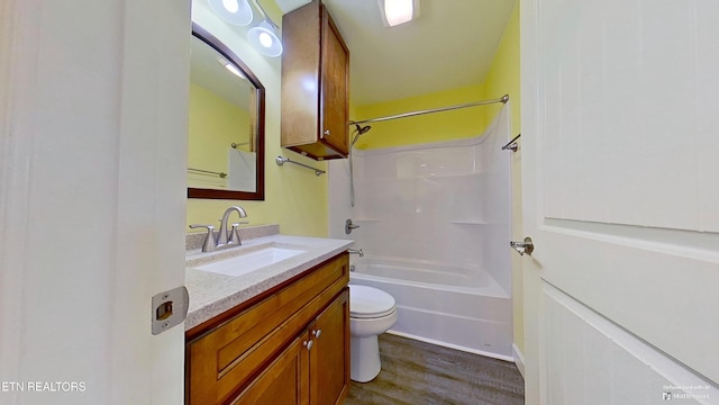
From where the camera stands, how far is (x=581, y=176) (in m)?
0.56

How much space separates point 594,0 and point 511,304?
1.66 meters

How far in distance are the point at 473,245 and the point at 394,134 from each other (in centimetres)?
155

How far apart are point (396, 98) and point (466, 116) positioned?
32.4 inches

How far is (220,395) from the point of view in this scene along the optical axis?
0.50 meters

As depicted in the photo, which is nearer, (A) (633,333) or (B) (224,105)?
(A) (633,333)

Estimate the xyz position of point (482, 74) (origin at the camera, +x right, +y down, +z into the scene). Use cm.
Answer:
(118, -123, 222)

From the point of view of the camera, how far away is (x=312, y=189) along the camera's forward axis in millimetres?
1868

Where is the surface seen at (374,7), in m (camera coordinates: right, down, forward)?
(0.10, -1.26, 1.49)

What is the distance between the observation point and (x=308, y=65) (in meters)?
1.41

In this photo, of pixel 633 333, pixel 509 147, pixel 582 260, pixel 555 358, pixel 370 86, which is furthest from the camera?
pixel 370 86

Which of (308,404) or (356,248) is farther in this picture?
(356,248)

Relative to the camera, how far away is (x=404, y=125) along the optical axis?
2770 mm

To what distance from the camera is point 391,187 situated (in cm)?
279

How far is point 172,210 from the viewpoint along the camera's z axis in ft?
1.03

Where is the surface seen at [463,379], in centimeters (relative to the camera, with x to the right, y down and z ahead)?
(62, 106, 138)

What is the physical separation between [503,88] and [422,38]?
73cm

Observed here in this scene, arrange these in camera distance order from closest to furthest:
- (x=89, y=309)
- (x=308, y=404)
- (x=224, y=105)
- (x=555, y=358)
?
(x=89, y=309) < (x=555, y=358) < (x=308, y=404) < (x=224, y=105)

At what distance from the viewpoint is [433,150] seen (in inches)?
103

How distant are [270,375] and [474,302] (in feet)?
4.95

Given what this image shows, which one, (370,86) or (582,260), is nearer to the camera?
(582,260)

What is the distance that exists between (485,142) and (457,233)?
37.9 inches

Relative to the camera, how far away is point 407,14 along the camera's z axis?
4.82 ft
